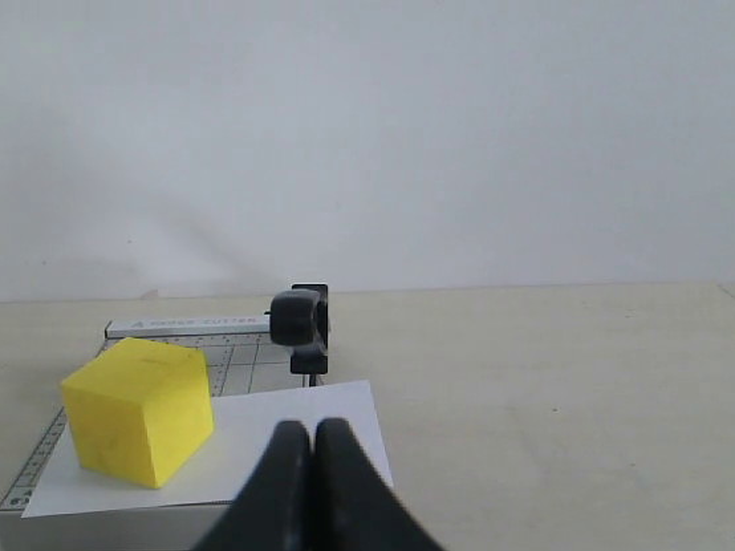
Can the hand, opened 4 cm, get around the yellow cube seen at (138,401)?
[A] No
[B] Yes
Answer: A
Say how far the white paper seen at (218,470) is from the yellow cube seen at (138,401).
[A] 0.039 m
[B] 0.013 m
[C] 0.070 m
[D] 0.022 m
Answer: C
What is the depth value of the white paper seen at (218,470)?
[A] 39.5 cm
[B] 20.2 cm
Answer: A
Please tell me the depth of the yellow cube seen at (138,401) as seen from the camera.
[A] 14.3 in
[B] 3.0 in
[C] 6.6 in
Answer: A
